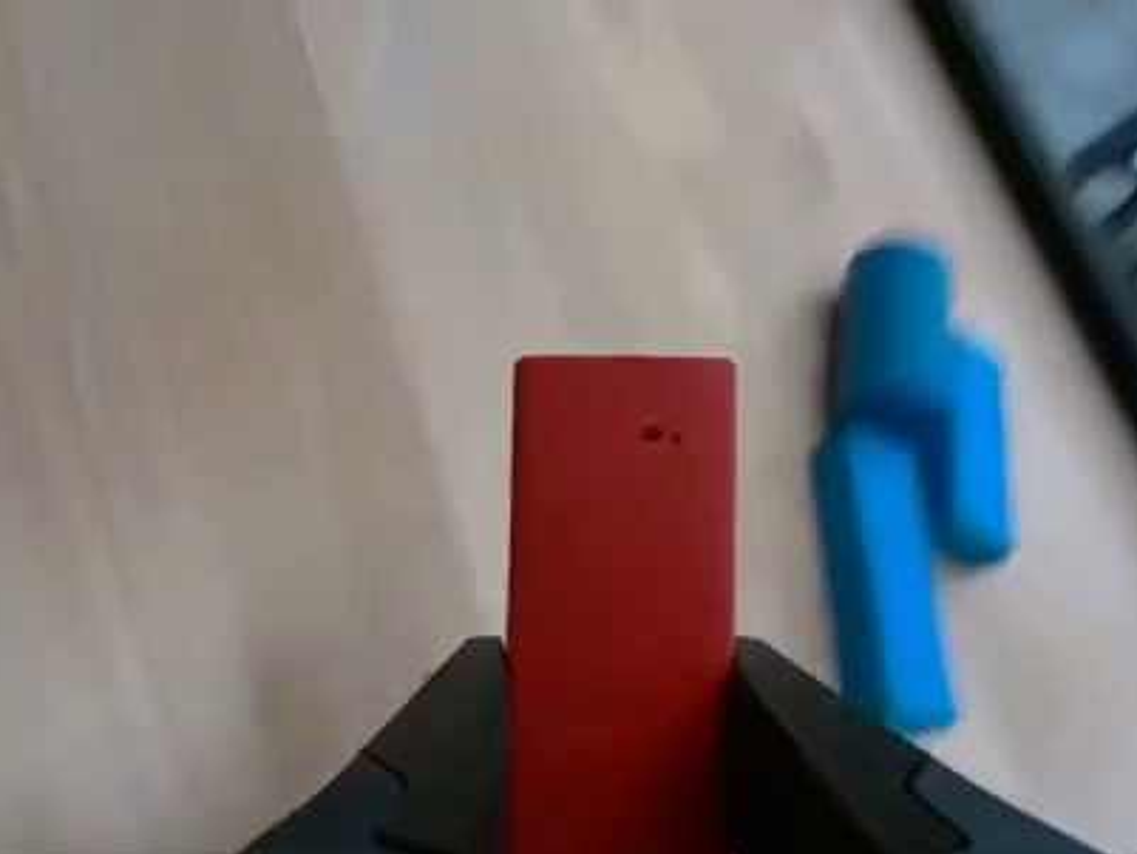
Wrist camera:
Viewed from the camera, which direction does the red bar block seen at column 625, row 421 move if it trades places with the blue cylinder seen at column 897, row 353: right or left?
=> right
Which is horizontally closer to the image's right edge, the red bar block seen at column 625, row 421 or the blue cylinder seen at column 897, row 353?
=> the blue cylinder
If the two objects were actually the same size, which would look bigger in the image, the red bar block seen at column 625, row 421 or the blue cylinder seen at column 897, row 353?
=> the red bar block
